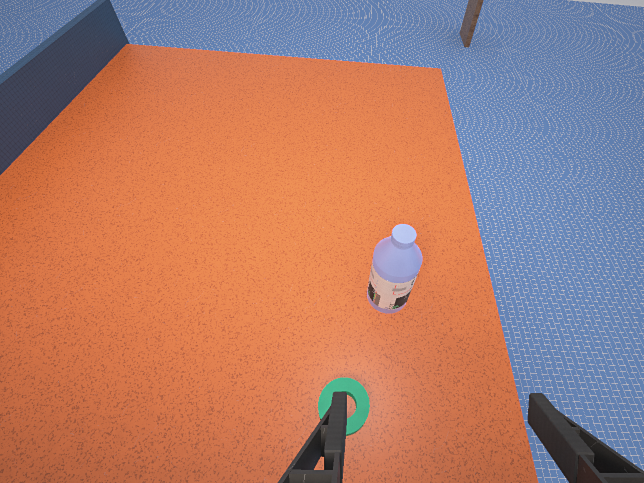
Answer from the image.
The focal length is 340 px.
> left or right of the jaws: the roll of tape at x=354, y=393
Left!
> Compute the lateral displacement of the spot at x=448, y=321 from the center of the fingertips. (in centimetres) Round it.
For the spot at x=448, y=321: 10cm right.
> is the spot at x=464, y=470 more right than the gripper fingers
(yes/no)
yes
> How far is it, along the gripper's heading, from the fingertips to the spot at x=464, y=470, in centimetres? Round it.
23cm from the fingertips.
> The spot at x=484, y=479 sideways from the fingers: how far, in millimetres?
112mm right to line up with the spot at x=484, y=479.
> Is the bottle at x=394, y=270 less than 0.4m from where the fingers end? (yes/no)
yes
